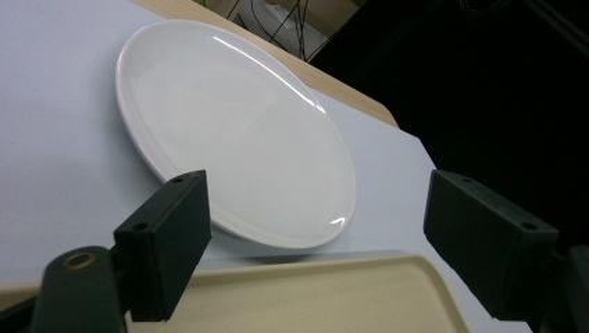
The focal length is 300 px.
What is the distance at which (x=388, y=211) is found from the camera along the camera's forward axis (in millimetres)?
329

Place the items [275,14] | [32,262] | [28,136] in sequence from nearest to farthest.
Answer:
[32,262] < [28,136] < [275,14]

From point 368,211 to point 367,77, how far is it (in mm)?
1075

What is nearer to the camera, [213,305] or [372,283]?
[213,305]

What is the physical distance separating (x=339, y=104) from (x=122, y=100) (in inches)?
11.09

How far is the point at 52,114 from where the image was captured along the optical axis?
15.1cm

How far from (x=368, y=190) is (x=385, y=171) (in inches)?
2.68

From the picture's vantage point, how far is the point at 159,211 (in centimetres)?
7.2

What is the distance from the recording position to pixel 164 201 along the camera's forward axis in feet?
0.25

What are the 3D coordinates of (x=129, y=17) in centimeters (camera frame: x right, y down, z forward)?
(-12.7, -11.5, 23.1)

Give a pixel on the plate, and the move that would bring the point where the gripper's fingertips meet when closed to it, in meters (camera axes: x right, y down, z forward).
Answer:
(238, 139), offset (-0.053, -0.029, 0.120)

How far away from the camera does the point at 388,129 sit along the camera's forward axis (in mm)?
468

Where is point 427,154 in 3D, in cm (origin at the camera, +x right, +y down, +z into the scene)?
(23.5, -2.2, 53.2)

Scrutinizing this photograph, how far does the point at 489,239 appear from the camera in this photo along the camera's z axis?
7.4cm

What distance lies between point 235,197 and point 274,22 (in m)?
1.47

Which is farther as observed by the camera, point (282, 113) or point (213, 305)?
point (282, 113)

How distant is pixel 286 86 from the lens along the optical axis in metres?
0.30

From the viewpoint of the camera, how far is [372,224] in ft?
0.97
